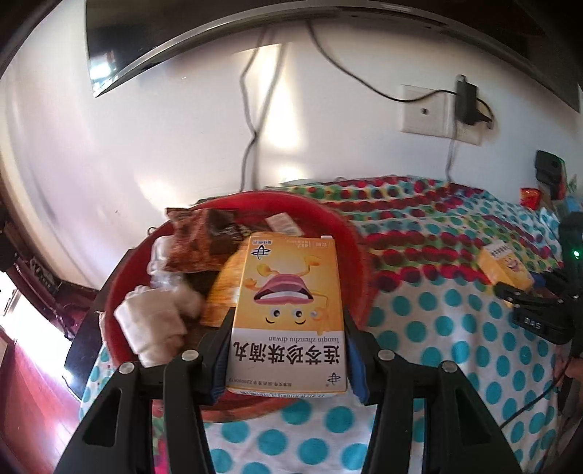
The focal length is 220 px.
[request] I'm curious how wide the box at (286, 349) is. In centimeters, please. A rough figure will do. Say it as you would aloud.
[reply] Five centimetres
[request] How far is the dotted cloth at (436, 310) from the red basket at (314, 218) (centimeters)? A rough figure will do. Say it as you would aloud.
[reply] Twenty centimetres
[request] Which has the larger distance to the camera, the red basket or the dotted cloth?
[reply] The red basket
[request] Please tell me the depth of the box at (286, 349) as seen from the camera. In centimeters, please. A rough figure will do. Say it as you would aloud.
[reply] Nine centimetres
